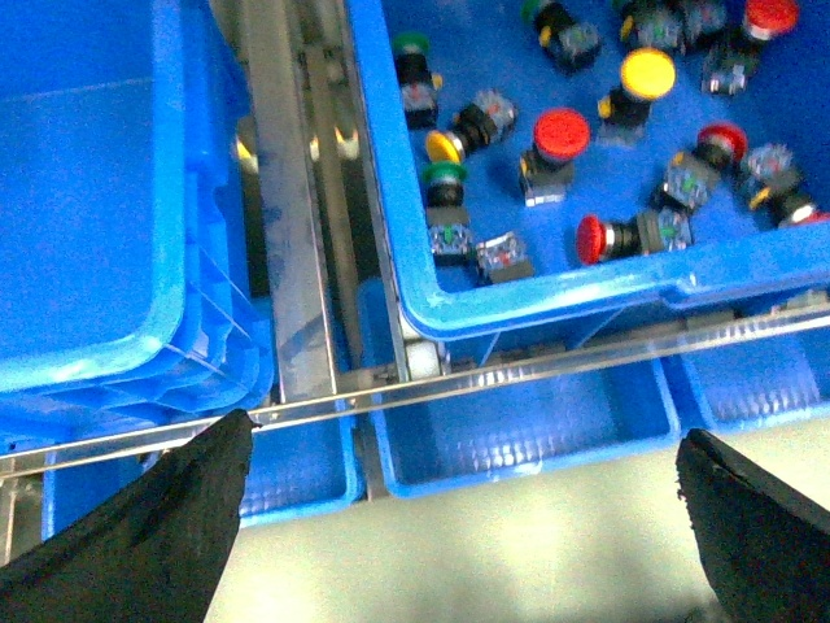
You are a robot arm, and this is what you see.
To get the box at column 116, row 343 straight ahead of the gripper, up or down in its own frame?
Down
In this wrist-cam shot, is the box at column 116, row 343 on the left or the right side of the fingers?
Left
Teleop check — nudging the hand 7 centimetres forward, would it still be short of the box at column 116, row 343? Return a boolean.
True
